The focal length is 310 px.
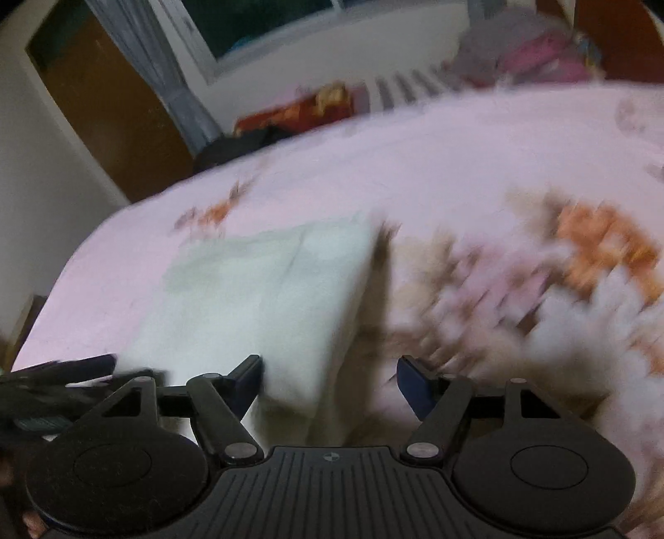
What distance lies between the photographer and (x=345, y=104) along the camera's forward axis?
3.444 ft

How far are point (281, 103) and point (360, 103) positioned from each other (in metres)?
0.644

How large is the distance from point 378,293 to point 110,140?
256.1 cm

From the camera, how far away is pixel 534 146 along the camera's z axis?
239 millimetres

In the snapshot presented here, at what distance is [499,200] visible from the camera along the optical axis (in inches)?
8.48

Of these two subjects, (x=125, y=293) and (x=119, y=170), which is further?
(x=119, y=170)

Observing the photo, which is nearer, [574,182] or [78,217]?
[574,182]

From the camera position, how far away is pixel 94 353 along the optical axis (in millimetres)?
295

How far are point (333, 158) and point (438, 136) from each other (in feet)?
0.413

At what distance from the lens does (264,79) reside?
1.544 metres

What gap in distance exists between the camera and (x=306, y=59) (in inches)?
57.29

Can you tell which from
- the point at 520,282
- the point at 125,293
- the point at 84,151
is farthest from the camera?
the point at 84,151

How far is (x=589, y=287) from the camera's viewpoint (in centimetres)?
14.5

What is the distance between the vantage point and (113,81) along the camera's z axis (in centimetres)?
134.7

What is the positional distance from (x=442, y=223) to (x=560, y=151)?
0.164 metres

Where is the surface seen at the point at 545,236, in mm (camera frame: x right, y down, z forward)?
(150, -36, 180)

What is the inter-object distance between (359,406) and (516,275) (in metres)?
0.126

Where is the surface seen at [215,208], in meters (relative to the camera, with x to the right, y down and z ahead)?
(-0.151, -0.101, 0.372)

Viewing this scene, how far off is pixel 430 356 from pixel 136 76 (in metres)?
2.288

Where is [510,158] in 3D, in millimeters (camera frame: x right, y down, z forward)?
(169, -122, 241)

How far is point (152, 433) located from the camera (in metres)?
0.055

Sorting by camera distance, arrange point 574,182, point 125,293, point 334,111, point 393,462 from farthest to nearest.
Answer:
point 334,111 > point 125,293 > point 574,182 > point 393,462
